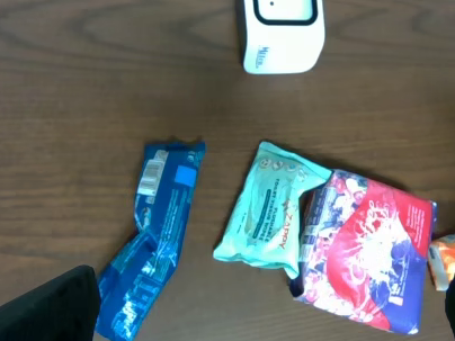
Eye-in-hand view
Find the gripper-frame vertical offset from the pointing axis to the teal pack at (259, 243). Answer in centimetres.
Down: 14.5 cm
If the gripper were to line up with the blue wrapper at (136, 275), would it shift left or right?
Left
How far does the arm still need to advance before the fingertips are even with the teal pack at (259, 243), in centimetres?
19.5 cm
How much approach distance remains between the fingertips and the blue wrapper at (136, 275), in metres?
0.158 m
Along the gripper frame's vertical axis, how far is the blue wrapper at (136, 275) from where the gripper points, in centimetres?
Down: 14.8 cm
